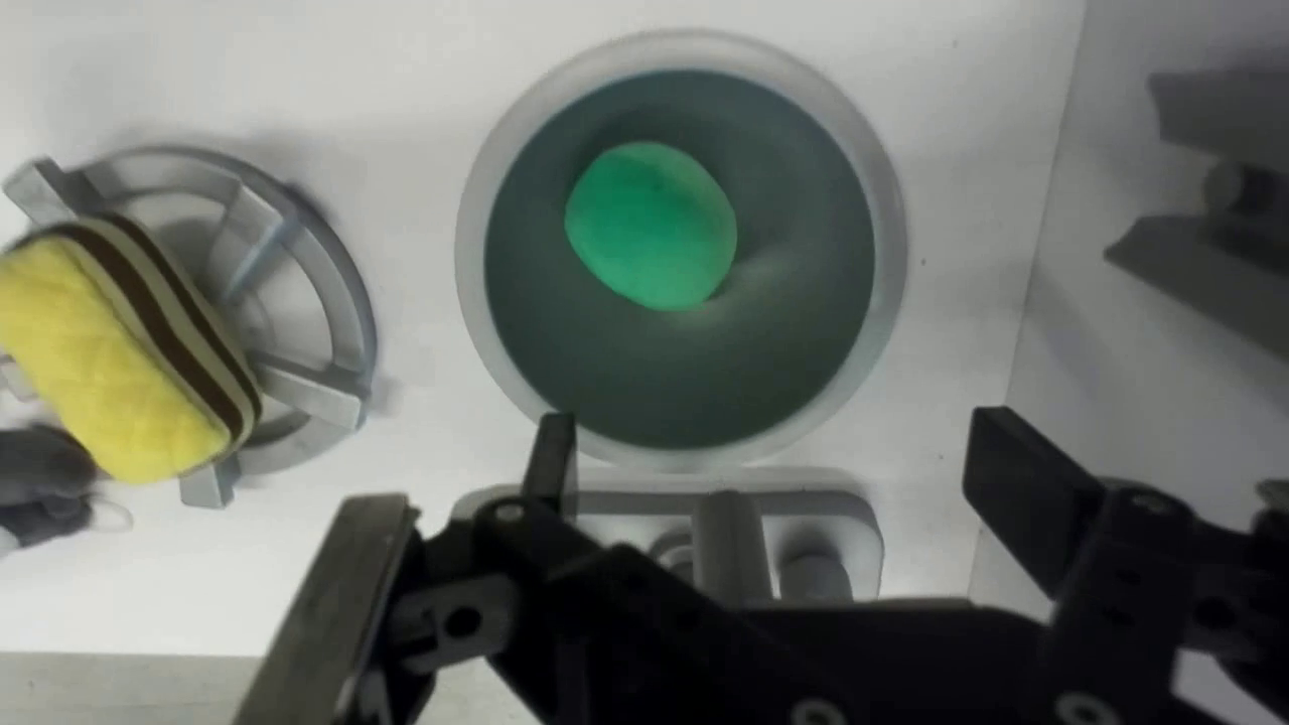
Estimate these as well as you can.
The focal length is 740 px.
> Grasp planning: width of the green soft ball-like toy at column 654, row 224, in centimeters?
approx. 6.6 centimeters
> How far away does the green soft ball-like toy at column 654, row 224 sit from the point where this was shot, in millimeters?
approx. 270 millimeters
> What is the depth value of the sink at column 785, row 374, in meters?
approx. 0.283 meters
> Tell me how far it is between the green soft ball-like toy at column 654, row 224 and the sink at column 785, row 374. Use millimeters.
approx. 76 millimeters
